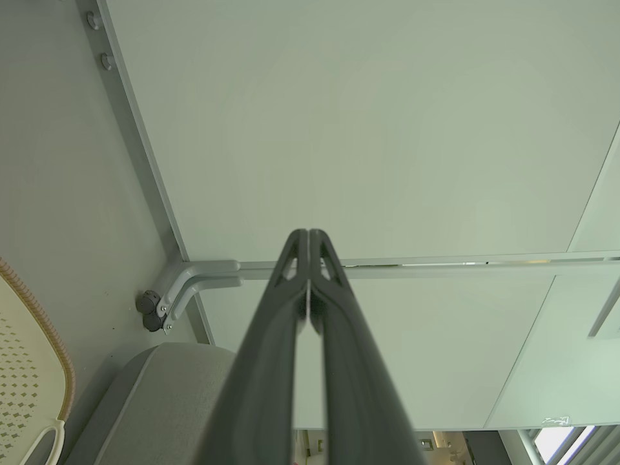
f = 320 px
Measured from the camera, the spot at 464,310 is 1.07 metres away.
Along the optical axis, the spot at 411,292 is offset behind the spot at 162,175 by 0.21 metres.
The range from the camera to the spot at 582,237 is 0.88 metres.
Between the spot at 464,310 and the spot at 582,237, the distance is 0.39 metres.
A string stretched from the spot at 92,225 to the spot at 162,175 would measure 0.22 metres.
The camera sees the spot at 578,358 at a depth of 1.20 metres.
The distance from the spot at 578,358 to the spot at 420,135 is 1.13 metres.
